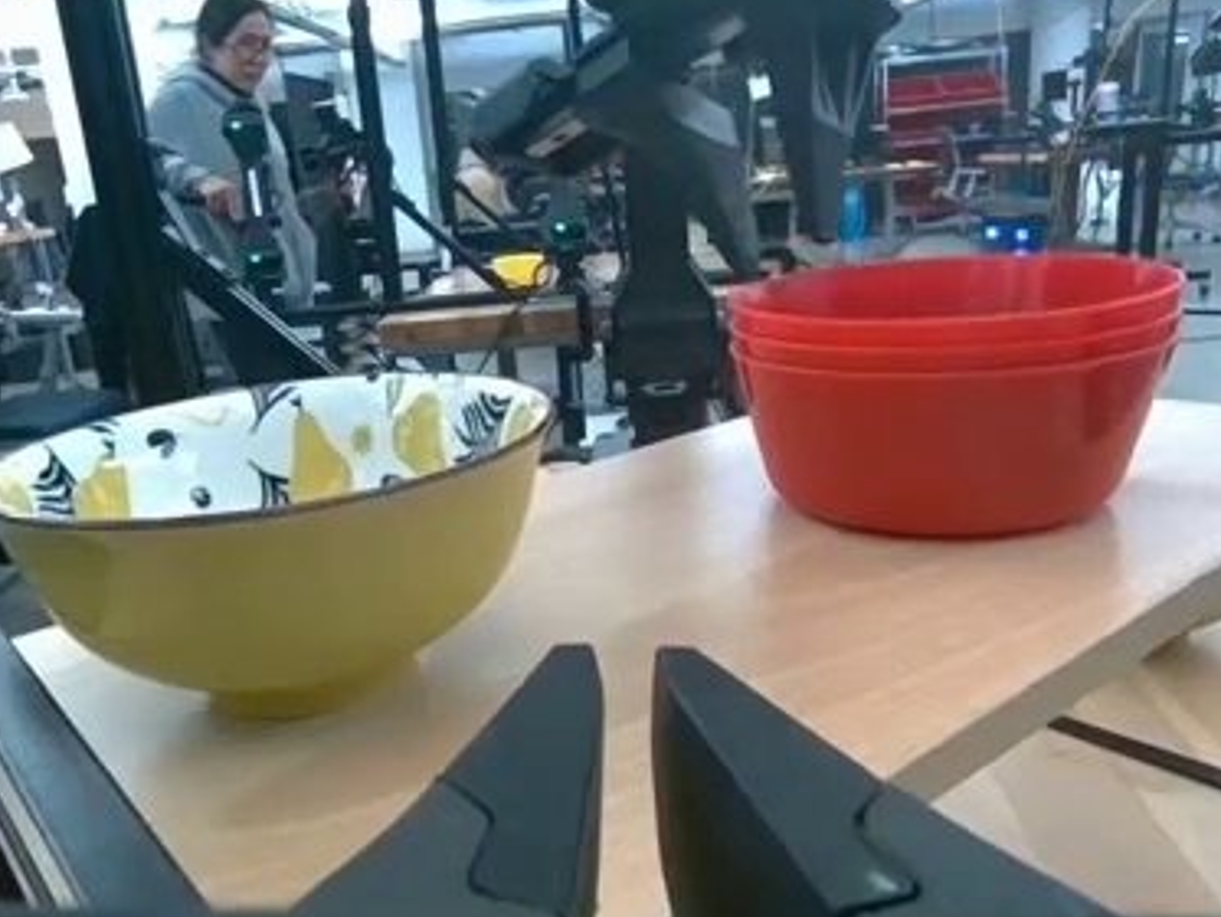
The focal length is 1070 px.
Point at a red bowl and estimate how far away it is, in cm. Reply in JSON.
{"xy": [957, 456], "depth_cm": 26.5}
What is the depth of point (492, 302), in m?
1.799
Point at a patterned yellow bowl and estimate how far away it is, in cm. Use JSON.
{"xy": [256, 532], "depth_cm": 17.0}
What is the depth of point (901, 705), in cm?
20.1
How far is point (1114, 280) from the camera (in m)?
0.304
